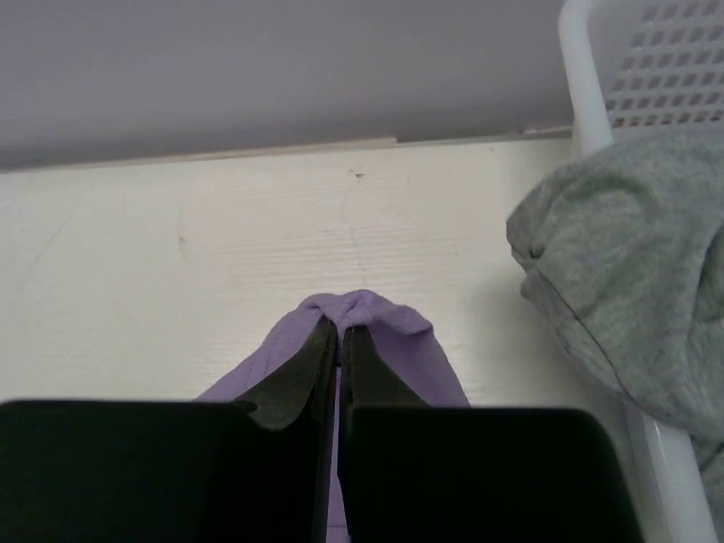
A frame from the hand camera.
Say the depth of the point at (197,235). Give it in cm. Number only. 31.1
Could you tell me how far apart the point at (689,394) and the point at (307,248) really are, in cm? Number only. 22.2
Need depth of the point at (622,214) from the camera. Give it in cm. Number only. 16.0
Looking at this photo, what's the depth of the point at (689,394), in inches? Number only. 5.5
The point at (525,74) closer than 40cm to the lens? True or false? true
